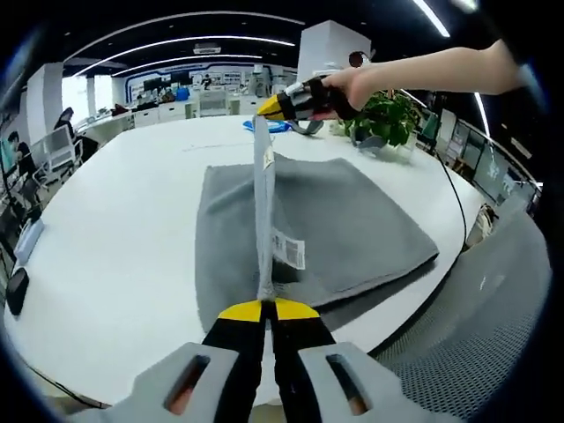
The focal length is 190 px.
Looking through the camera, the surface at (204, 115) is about 230.0 cm away.
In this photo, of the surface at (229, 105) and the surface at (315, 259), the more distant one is the surface at (229, 105).
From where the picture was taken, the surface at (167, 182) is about 32.2 cm away.
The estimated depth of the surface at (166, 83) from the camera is 398.3 cm.
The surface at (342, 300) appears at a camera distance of 17.7 cm.
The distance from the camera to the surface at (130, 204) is 25.8 cm.
